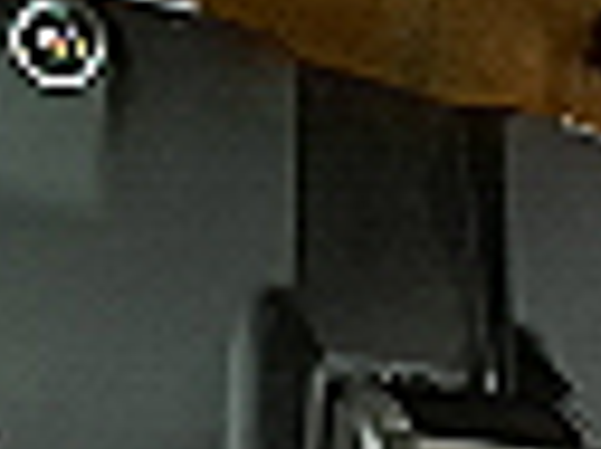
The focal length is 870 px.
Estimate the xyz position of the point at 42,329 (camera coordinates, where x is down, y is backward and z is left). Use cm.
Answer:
(5.9, -49.0, 14.5)

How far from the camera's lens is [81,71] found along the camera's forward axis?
0.53m

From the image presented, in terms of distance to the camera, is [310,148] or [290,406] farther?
[310,148]

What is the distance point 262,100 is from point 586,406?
34.2 centimetres

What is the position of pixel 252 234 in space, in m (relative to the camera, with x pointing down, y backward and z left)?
(0.006, -0.561, 0.031)

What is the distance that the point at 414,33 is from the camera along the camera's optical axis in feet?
3.42

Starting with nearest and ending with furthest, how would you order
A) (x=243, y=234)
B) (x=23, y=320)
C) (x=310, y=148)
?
1. (x=23, y=320)
2. (x=243, y=234)
3. (x=310, y=148)

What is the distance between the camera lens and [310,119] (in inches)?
25.65

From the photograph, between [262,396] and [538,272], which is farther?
[538,272]

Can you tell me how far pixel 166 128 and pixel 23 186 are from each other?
98 mm

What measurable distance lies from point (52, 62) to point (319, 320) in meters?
0.24

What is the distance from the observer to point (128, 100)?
545mm

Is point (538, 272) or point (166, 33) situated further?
point (538, 272)

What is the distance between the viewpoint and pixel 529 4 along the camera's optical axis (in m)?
1.15

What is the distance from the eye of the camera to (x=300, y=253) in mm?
608

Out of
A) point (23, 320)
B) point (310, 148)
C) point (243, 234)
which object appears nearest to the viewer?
point (23, 320)

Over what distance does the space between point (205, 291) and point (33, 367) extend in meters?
0.11

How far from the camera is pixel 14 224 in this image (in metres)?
0.50

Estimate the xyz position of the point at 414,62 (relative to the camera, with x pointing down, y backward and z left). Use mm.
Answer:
(-195, -1036, -137)

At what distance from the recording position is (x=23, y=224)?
0.50m

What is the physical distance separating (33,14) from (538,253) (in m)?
0.41

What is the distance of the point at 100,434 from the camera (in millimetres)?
490

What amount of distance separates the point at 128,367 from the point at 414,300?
0.23 meters
